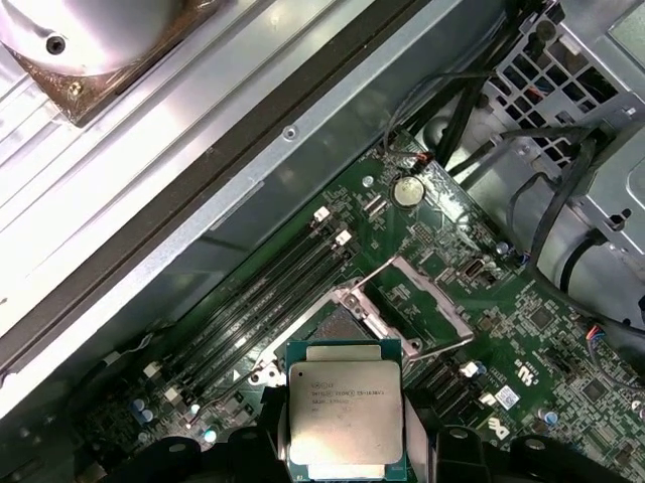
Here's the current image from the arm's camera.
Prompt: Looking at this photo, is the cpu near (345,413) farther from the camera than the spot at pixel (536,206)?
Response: no

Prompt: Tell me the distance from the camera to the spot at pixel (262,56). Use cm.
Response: The depth of the spot at pixel (262,56) is 30.4 cm.

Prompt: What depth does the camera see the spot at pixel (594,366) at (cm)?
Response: Relative to the camera, the spot at pixel (594,366) sits at a depth of 26.3 cm.

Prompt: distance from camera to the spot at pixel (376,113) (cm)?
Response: In camera coordinates, the spot at pixel (376,113) has a depth of 21.3 cm.

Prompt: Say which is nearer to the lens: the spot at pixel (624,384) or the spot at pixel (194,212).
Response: Comparing the spot at pixel (624,384) and the spot at pixel (194,212), the smaller distance from the camera belongs to the spot at pixel (194,212).

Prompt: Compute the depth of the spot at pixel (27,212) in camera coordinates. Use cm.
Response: From the viewpoint of this photo, the spot at pixel (27,212) is 30.3 cm away.

